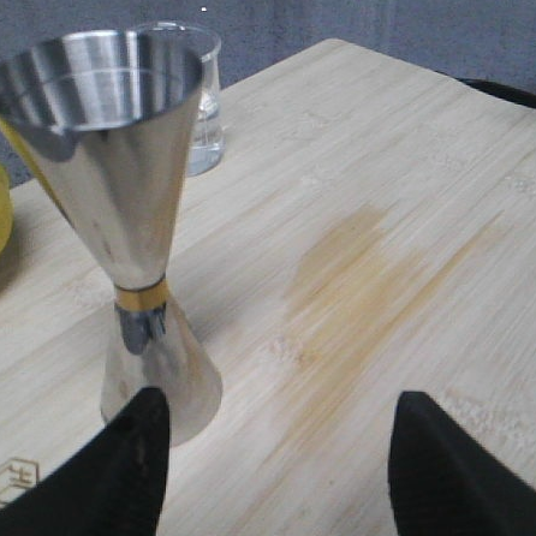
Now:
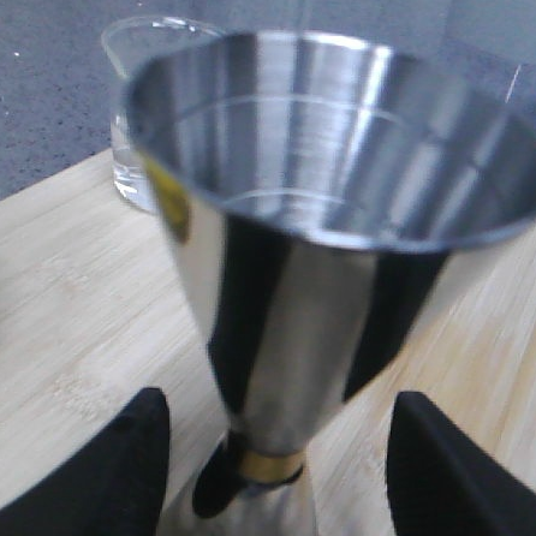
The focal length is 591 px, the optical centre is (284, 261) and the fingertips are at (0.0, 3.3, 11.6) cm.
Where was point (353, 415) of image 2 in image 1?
[274, 313]
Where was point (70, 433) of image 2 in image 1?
[72, 315]
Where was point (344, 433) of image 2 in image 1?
[263, 324]
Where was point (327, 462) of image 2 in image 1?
[244, 341]
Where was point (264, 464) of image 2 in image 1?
[128, 297]
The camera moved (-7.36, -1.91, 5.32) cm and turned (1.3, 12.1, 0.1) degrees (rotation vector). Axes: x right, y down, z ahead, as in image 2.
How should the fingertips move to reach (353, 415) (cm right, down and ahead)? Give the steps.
Same point in image 1: (274, 313)
Lens distortion: small
Corrected for the turn = (274, 313) rotated by (-1.3, -12.1, -0.1) degrees = (147, 328)
Parallax in x = 147 − 353 = -206 px
Pixels from centre = 147 − 284 = -137 px
Depth = (focal length × move right − pixels from centre × move ahead) ÷ parallax = (591 × (-7.36) − (-137) × 5.32) ÷ (-206) = (-4349.76 − (-728.84)) ÷ (-206) = -3620.92 ÷ (-206) = 17.6 cm
Right of the camera = (x − centre x) × depth ÷ focal length = (353 − 284) × 17.6 ÷ 591 = 2.1 cm
Down from the camera = (y − centre y) × depth ÷ focal length = (415 − 261) × 17.6 ÷ 591 = 4.6 cm
From the fingertips = (right, down, depth) − fingertips = (2.1, 4.6, 17.6) − (0.0, 3.3, 11.6) = (2.1, 1.3, 6.0) cm
Between the fingers? no
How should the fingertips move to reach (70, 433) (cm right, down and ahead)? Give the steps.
Same point in image 1: (72, 315)
Lens distortion: small
Corrected for the turn = (72, 315) rotated by (-1.3, -12.1, -0.1) degrees = (-84, 336)
Parallax in x = -84 − 70 = -154 px
Pixels from centre = -84 − 284 = -368 px
Depth = (focal length × move right − pixels from centre × move ahead) ÷ parallax = (591 × (-7.36) − (-368) × 5.32) ÷ (-154) = (-4349.76 − (-1957.76)) ÷ (-154) = -2392 ÷ (-154) = 15.5 cm
Right of the camera = (x − centre x) × depth ÷ focal length = (70 − 284) × 15.5 ÷ 591 = -5.6 cm
Down from the camera = (y − centre y) × depth ÷ focal length = (433 − 261) × 15.5 ÷ 591 = 4.5 cm
From the fingertips = (right, down, depth) − fingertips = (-5.6, 4.5, 15.5) − (0.0, 3.3, 11.6) = (-5.6, 1.2, 3.9) cm
Between the fingers? no
